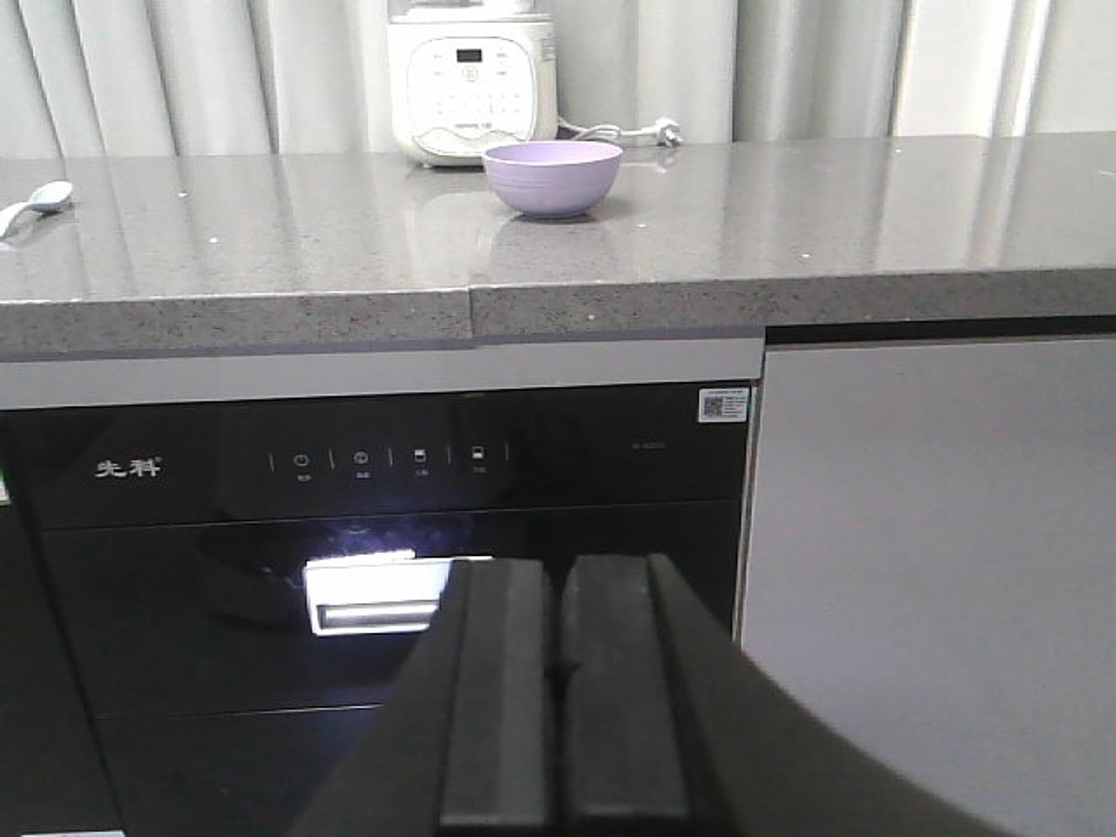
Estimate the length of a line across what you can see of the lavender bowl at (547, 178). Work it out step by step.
True span ≈ 11.5 cm
Opposite edges: (489, 178), (614, 178)
Span in the image = 614 − 489 = 125 px
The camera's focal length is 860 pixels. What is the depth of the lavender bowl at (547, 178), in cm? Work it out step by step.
Distance from the camera = focal length × true span ÷ span in the image = 860 × 11.5 ÷ 125 = 79.1 cm
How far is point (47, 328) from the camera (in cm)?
63.0
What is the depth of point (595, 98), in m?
1.189
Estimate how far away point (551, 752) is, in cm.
7.7
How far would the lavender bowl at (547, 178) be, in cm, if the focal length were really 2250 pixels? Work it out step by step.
Distance from the camera = focal length × true span ÷ span in the image = 2250 × 11.5 ÷ 125 = 207.0 cm
